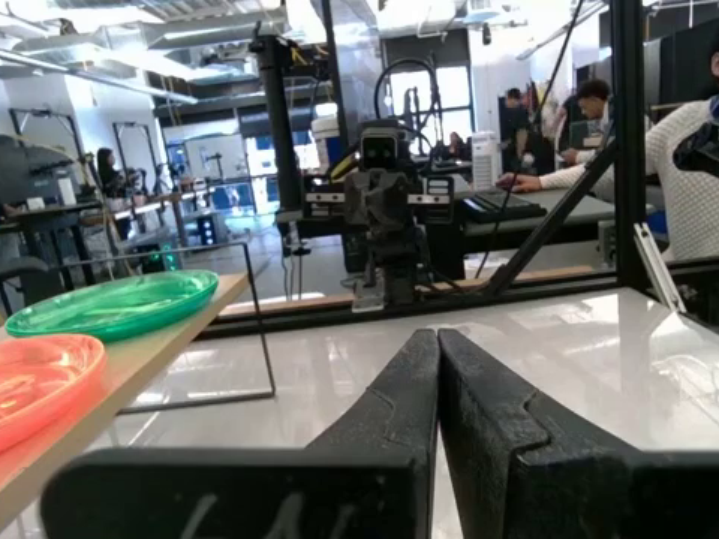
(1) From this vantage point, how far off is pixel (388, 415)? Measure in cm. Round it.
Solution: 7cm
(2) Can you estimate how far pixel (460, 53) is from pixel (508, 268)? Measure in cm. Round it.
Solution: 450cm
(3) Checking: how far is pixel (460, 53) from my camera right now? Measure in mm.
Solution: 4637mm
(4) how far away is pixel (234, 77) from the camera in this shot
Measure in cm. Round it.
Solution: 466cm
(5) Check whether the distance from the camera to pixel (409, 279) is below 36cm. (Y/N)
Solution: N
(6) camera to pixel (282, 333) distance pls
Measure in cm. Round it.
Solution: 74cm
